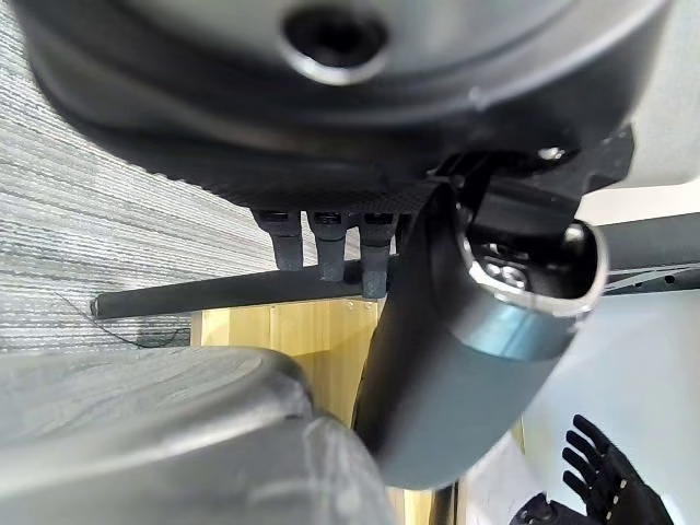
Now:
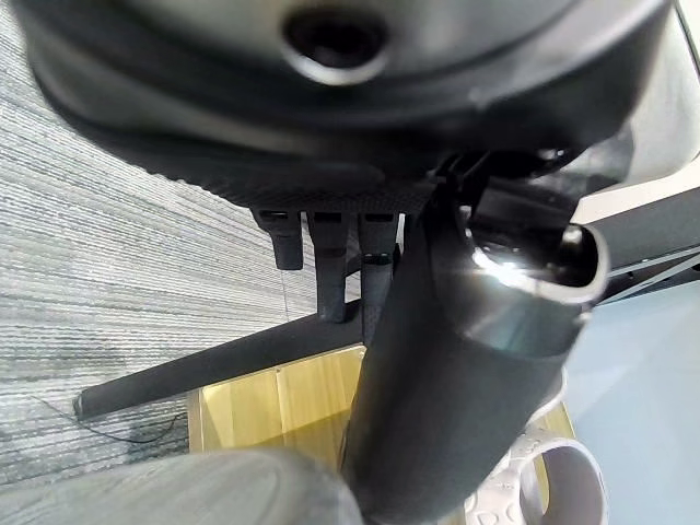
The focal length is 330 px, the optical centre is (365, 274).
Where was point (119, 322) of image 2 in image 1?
[134, 238]
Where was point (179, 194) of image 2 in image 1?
hidden
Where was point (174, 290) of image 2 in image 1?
[185, 216]
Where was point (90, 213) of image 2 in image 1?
hidden
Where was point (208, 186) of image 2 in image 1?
on the gripper
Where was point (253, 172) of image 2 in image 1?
on the gripper
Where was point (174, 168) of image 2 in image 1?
on the gripper
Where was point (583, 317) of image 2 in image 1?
on the gripper
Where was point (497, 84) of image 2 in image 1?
on the gripper
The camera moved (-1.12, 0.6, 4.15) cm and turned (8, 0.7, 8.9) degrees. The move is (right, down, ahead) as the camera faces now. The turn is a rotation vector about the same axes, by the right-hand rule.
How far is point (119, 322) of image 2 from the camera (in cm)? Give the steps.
Match in image 1: (134, 238)
Lens distortion: small
Without the rotation = (134, 238) rotated by (-8, -0.7, -8.9) degrees = (128, 321)
Shift in x = 128 - 119 = 9 px, too small to triangulate
Depth by eye ~ 56.0 cm
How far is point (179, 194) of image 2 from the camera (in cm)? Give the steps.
Match in image 1: hidden, so can't triangulate
Depth by eye ~ 70.4 cm
